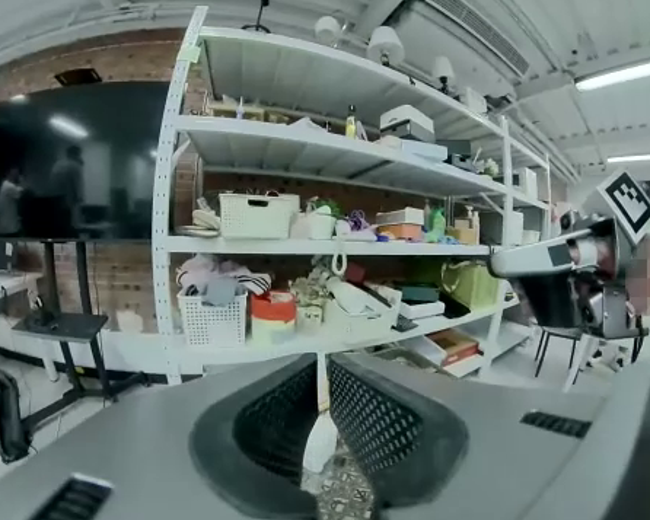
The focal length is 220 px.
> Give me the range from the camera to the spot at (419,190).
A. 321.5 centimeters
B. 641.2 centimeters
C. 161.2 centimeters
C
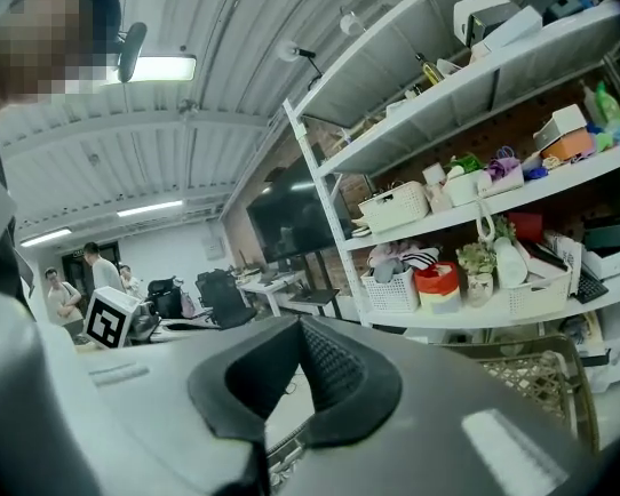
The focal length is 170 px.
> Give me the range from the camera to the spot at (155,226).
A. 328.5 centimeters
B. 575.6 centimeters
A
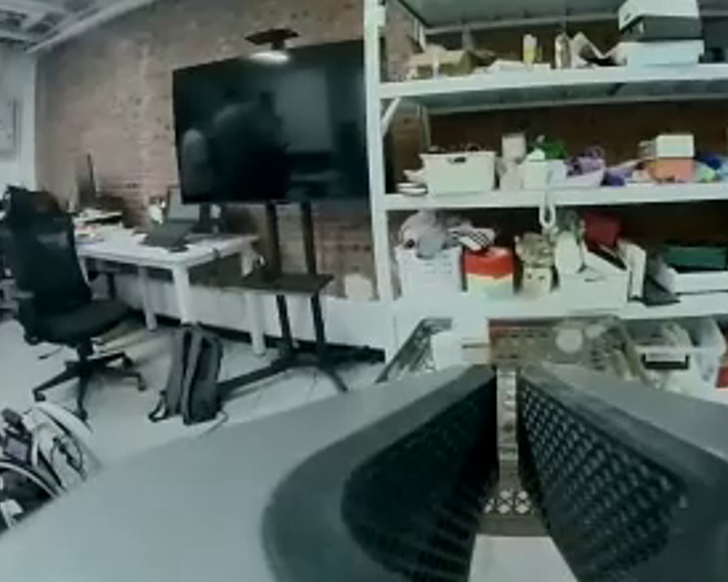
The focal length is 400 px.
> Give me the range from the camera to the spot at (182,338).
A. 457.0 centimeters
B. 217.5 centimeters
B
